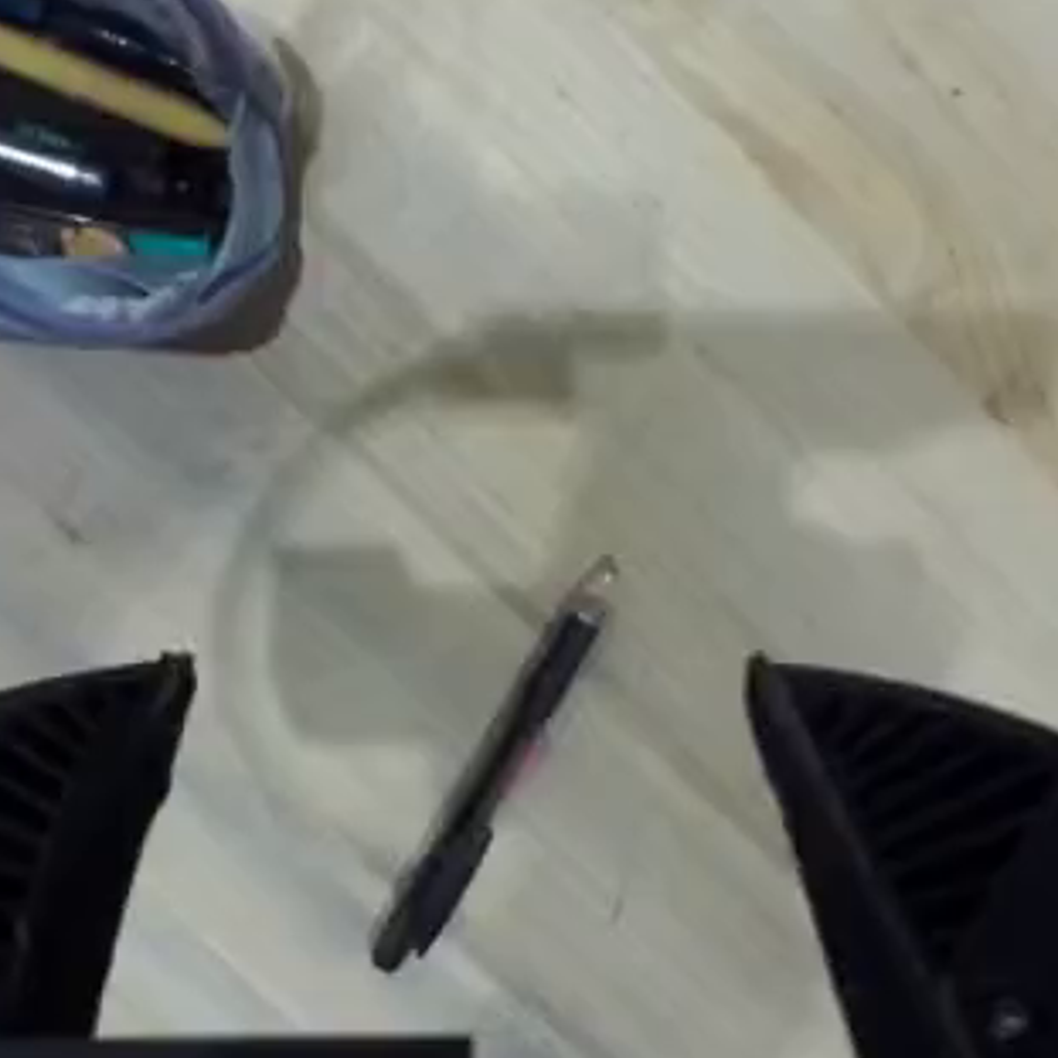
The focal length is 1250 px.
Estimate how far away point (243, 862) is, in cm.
39.0
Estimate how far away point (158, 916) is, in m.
0.395
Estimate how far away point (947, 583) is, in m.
0.365
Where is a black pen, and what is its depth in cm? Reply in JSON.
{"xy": [501, 767], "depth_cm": 37.5}
